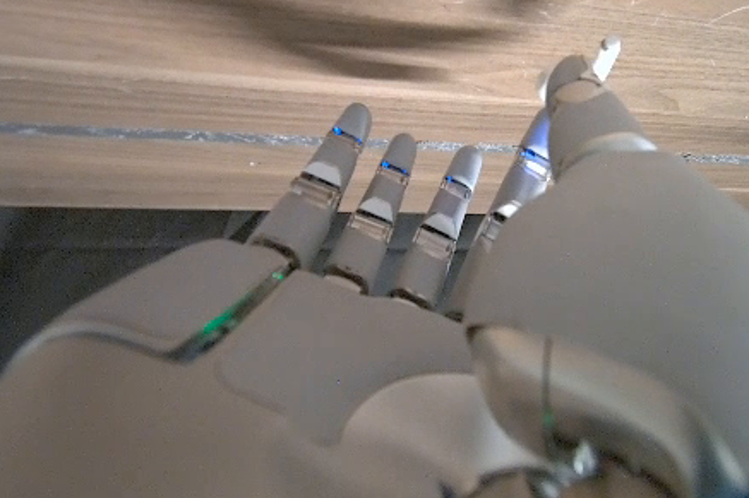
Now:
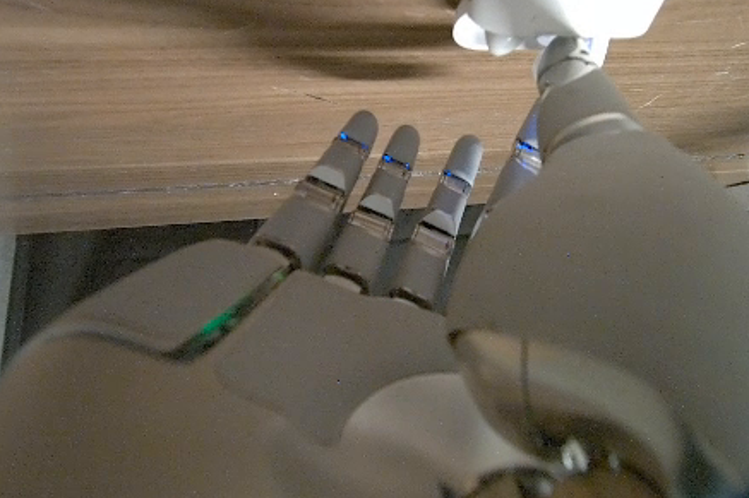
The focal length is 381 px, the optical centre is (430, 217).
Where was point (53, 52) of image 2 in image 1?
out of view
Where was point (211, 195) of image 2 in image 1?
[162, 155]
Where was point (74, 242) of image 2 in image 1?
out of view
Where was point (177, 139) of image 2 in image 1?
out of view
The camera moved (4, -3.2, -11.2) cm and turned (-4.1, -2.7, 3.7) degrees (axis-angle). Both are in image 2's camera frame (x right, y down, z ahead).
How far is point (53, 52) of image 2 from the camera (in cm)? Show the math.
Match in image 1: out of view, so can't triangulate
Depth by eye ≈ 15.0 cm
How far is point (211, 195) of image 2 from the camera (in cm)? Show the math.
Match in image 1: (162, 155)
Lens distortion: small
With the camera's turn undone = (162, 155) rotated by (4.1, 2.7, -3.7) degrees = (181, 146)
Shift in y = 146 − 195 = -49 px
Pixels from centre = 146 − 217 = -71 px
Depth = (focal length × move down − pixels from centre × move ahead) / shift = (381 × (-3.2) − (-71) × (-11.2)) / (-49) = (-1219.2 − 795.2) / (-49) = -2014.4 / (-49) = 41.1 cm
